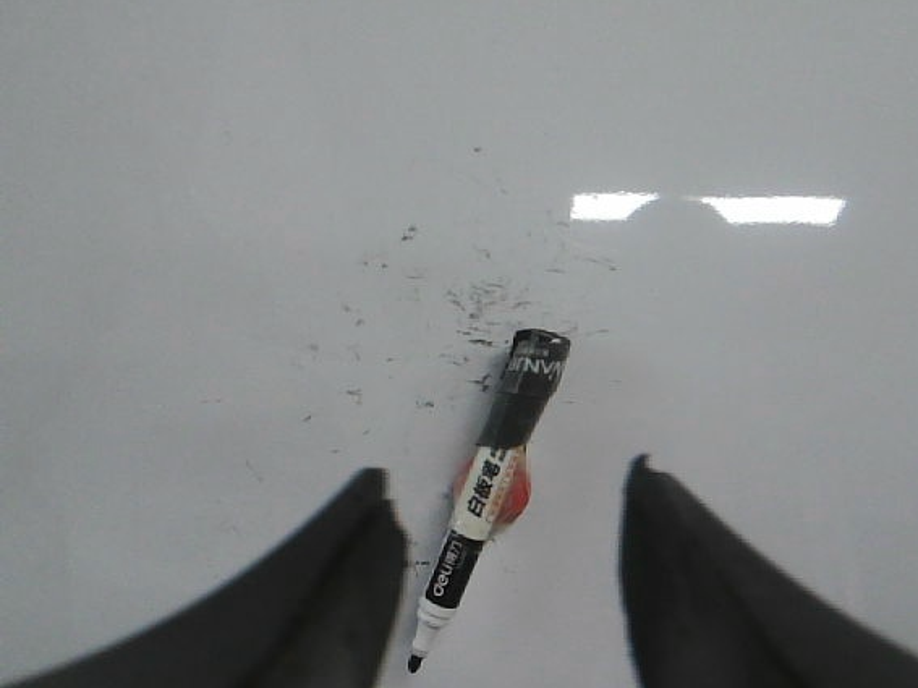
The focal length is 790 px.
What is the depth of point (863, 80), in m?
0.299
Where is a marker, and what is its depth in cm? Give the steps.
Position in the image: (530, 377)
Endpoints: (456, 493), (500, 509)
Size in pixels = √((500 − 456)² + (509 − 493)²) = 47 px
Actual size ≈ 1.8 cm
Distance from the camera = focal length × actual size ÷ size in pixels = 790 × 1.8 ÷ 47 = 30.3 cm
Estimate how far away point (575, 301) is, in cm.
31.0
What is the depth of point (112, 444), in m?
0.317
